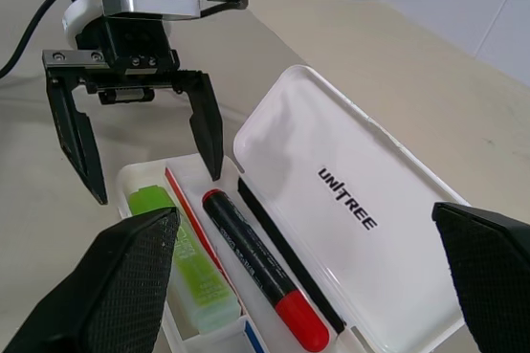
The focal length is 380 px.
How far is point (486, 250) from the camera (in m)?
0.08
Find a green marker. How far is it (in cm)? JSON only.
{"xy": [209, 301], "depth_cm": 20.0}
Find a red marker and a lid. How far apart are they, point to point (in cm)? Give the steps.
Red marker: at (276, 284), depth ≈ 22.5 cm
Lid: at (347, 195), depth ≈ 23.5 cm
Offset across the image ≈ 6.9 cm
Depth offset = 23.5 - 22.5 = 1.0 cm
Straight-line distance = √(offset across the image² + depth offset²) = √(6.9² + 1.0²) = 7.0 cm
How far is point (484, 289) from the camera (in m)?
0.08
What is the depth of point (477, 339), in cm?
8.1
